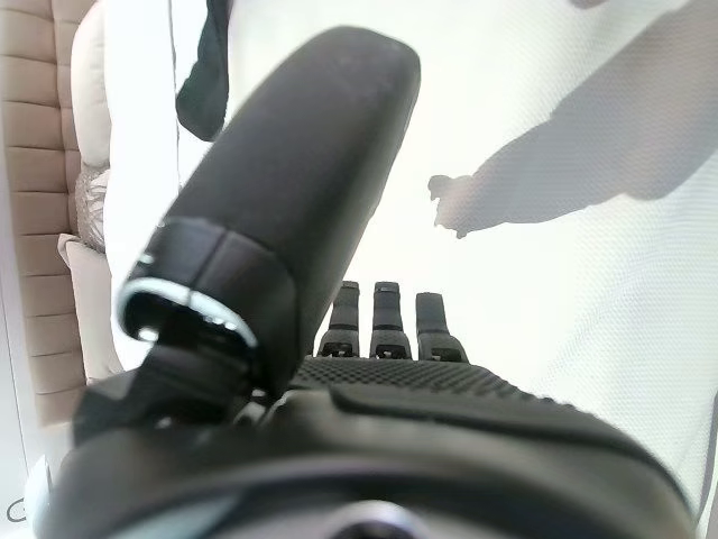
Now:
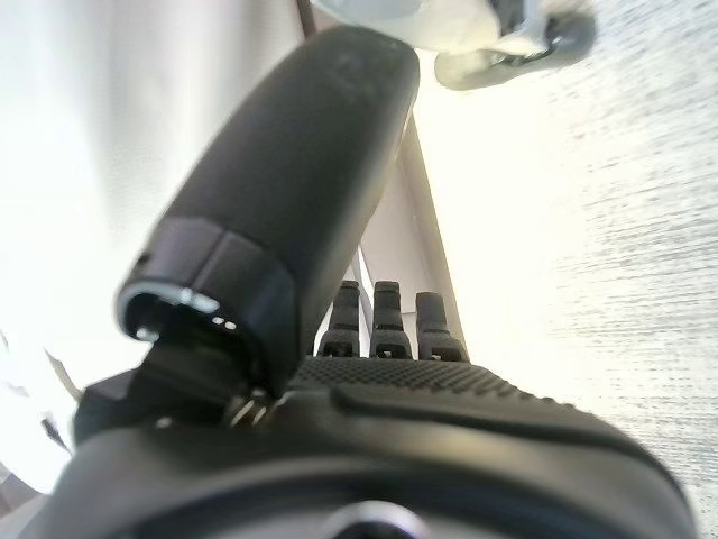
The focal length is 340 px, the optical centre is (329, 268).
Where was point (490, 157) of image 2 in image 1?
out of view
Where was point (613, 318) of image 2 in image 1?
out of view
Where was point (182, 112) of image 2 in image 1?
[643, 76]
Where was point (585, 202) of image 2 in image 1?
out of view
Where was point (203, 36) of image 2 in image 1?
out of view
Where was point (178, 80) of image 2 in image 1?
[658, 31]
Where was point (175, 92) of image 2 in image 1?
[646, 46]
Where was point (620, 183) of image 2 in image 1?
out of view
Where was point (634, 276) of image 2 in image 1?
out of view
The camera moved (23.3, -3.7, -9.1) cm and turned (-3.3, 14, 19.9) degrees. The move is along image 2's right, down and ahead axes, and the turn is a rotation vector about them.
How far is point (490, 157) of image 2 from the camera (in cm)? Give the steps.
In image 1: out of view, so can't triangulate
Estimated depth ≈ 60.6 cm
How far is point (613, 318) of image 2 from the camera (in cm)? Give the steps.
In image 1: out of view, so can't triangulate
Estimated depth ≈ 58.6 cm
